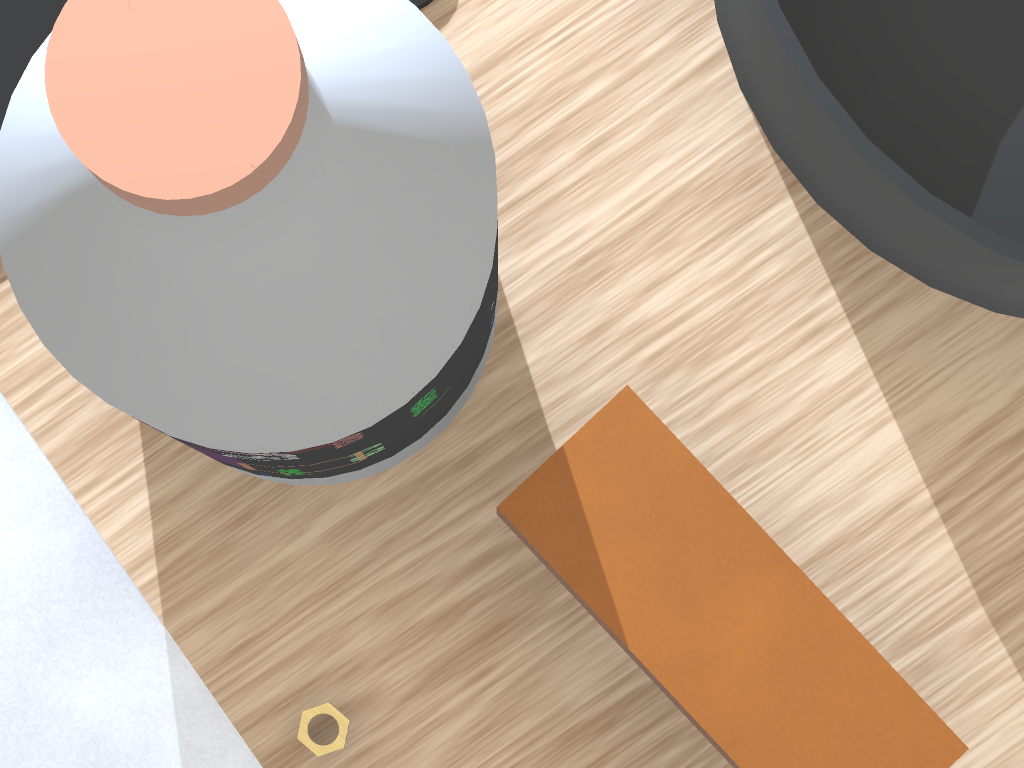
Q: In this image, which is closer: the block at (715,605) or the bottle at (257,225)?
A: The nearer one is the bottle.
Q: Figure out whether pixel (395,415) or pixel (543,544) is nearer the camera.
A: That would be pixel (395,415).
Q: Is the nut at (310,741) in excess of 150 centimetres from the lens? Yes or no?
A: No.
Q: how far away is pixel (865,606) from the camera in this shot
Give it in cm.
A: Roughly 69.8 centimetres.
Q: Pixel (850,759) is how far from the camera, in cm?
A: Depth: 64.7 centimetres.
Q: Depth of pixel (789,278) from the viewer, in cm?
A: Estimated at 70.3 centimetres.
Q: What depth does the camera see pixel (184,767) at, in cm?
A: It's 69.6 centimetres away.
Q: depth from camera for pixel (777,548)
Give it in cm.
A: It's about 65.0 centimetres away.
